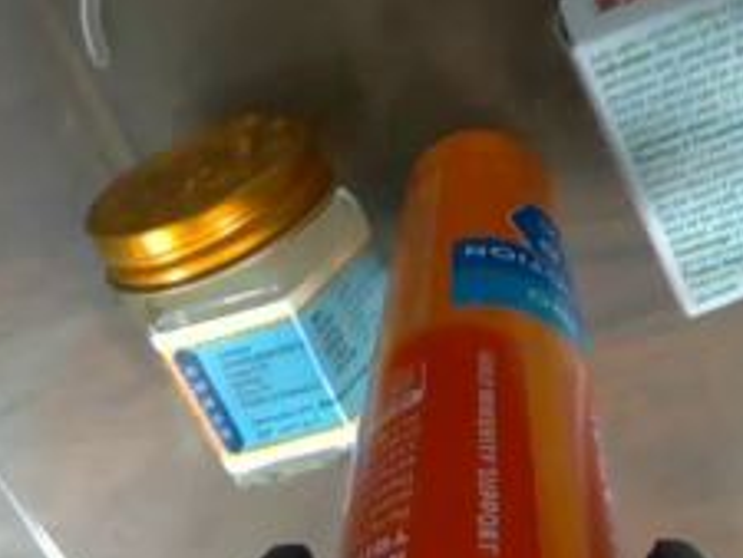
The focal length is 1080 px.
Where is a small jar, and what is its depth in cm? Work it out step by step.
Location: (229, 232)
Edge pixels: (163, 356), (369, 229)
Size in pixels = sqrt((369 - 163)**2 + (356 - 229)**2) = 242 px
Physical size ~ 3.7 cm
Distance from the camera = focal length * physical size / size in pixels = 1080 * 3.7 / 242 = 16.5 cm
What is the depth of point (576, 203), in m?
0.20
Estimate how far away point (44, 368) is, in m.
0.22
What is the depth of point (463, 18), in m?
0.19
